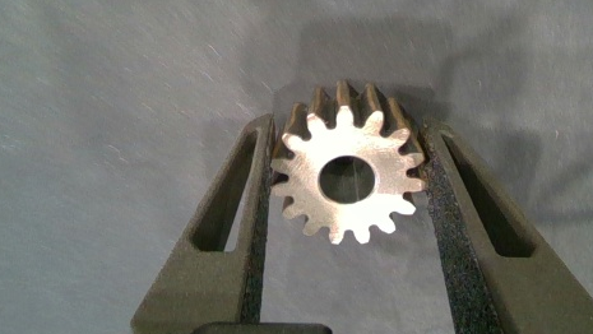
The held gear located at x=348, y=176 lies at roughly 127 millimetres from the camera.
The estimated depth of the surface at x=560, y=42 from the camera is 112 millimetres.
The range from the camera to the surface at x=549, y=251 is 75 millimetres.
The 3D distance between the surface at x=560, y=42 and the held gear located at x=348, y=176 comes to 72 millimetres.
